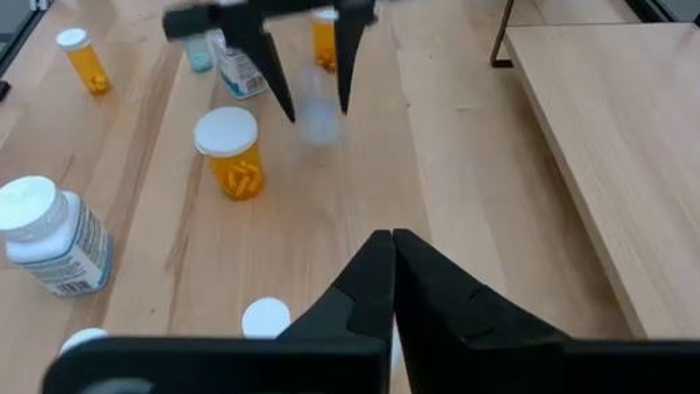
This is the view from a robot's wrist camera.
Question: Identify whether the white cap located at 226,129 is left or right of the gripper in the image.
Answer: left

Question: Is the white cap located at 226,129 still farther away than 4.9 in along the line the tool tip is pointing?
Answer: Yes

Question: Along the gripper's axis, how far is the bottle located at 44,222 ahead of the jaws? In inches, please.
Answer: 5.3

